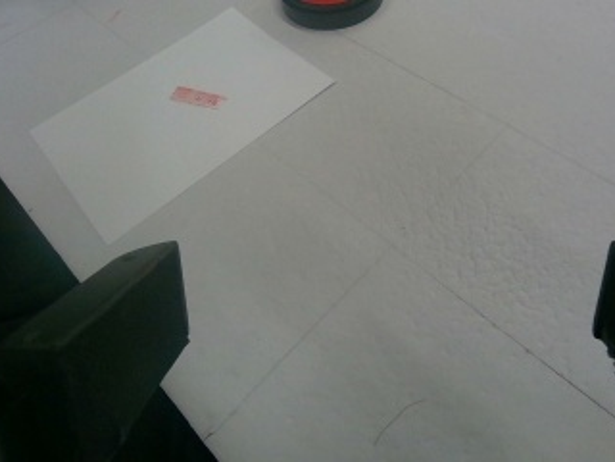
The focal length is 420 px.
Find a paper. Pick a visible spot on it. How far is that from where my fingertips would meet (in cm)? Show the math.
Where the fingertips would meet: pixel (383, 254), depth ≈ 11.2 cm
Paper: pixel (131, 145), depth ≈ 23.0 cm
Ahead = object depth - fingertip depth = 23.0 - 11.2 = 11.8 cm
Right of the fingertips ≈ -13.0 cm
Down from the fingertips ≈ -5.3 cm
Distance = √(ahead² + right² + down²) = √(11.8² + (-13.0)² + (-5.3)²) = 18.3 cm
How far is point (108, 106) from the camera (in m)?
0.246
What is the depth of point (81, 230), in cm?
20.6
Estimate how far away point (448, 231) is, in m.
0.189
